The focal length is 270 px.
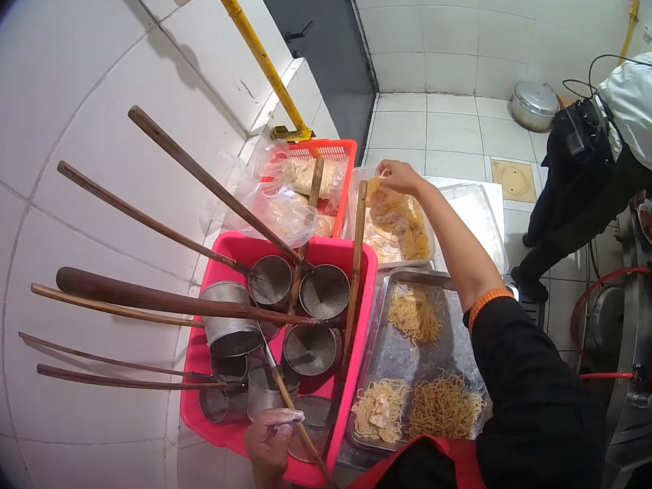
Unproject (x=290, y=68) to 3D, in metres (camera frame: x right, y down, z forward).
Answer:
(-0.121, -0.561, 0.709)

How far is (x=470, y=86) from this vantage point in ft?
4.85

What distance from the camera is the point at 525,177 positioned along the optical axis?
123.6cm

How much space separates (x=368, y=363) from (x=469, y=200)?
0.42 meters

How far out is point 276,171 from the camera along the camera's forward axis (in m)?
0.65

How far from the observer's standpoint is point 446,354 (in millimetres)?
463

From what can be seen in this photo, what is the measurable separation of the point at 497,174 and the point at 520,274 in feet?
2.11

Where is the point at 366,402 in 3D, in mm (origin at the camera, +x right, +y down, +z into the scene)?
(73, 302, 440)

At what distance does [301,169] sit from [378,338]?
1.400 ft

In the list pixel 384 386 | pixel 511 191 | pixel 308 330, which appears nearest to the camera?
pixel 384 386

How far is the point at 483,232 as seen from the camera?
51.5 centimetres

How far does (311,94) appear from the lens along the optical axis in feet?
2.64

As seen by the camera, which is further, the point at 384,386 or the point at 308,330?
the point at 308,330

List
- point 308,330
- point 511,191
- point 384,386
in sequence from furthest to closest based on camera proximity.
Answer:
1. point 511,191
2. point 308,330
3. point 384,386

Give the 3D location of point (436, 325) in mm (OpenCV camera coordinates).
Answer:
(218, 162, 478)

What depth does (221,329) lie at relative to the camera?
403mm

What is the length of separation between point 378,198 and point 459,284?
0.952ft

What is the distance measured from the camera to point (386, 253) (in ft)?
1.83

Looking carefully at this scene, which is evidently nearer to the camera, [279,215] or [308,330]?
[279,215]

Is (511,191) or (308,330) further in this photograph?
(511,191)

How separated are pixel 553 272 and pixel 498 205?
956 mm

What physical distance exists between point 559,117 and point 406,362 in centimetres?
73.8

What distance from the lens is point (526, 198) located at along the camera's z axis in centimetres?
118.3
